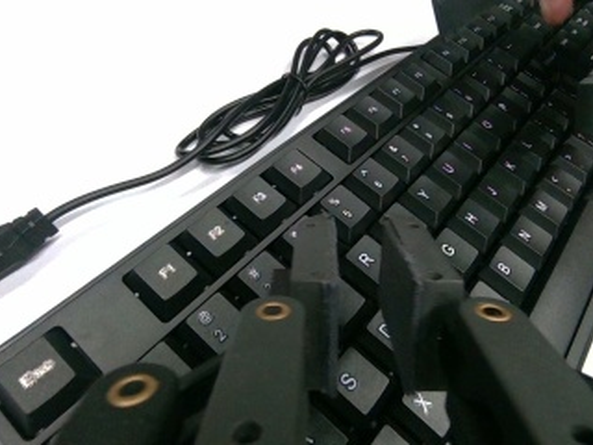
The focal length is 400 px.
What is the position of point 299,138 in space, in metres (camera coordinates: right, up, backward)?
(0.001, 0.033, -0.158)

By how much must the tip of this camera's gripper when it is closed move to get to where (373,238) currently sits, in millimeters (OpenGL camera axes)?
(10, 2, -25)

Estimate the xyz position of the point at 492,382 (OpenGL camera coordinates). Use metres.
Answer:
(0.027, -0.022, -0.053)

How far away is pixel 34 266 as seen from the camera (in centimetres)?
13.8

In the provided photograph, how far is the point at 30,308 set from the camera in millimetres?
130

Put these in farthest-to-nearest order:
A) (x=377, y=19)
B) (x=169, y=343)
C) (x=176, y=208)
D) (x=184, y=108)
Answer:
(x=377, y=19) > (x=184, y=108) > (x=176, y=208) > (x=169, y=343)

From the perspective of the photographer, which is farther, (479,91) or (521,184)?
(479,91)

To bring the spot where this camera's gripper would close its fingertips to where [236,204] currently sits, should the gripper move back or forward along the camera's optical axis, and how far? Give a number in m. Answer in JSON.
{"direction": "forward", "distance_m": 0.022}

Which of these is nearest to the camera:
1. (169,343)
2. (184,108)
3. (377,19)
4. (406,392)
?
(406,392)

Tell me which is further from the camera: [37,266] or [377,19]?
[377,19]

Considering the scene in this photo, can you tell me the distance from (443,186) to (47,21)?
20.9 centimetres

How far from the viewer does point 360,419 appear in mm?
104

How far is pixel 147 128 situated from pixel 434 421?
15.5cm

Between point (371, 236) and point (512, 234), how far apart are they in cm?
5.4

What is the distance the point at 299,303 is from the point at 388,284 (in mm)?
28

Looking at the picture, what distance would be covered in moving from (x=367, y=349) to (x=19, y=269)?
0.377ft

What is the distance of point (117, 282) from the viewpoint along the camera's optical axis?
0.118 meters

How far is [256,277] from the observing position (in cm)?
12.1

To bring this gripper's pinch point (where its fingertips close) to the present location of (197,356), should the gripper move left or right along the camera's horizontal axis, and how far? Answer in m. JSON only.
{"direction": "left", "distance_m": 0.044}

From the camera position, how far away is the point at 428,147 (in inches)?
6.40

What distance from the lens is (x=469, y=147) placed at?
0.541 ft

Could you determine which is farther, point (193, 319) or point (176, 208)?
point (176, 208)

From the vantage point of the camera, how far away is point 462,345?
0.063m

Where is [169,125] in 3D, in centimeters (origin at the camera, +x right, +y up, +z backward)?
(-5.5, 4.3, -18.0)

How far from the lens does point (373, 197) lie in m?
0.145

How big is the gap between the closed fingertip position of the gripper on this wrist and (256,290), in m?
0.031

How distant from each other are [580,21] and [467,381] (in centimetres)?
28.7
